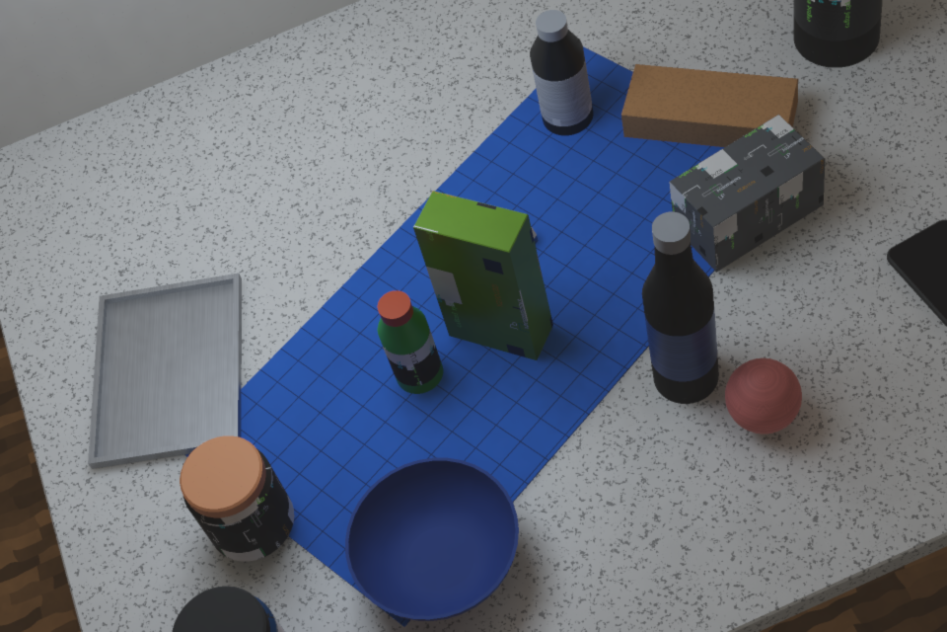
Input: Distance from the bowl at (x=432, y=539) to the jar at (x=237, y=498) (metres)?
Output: 0.18
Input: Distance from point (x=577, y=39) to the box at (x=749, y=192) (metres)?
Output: 0.24
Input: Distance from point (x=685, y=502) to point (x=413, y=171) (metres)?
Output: 0.47
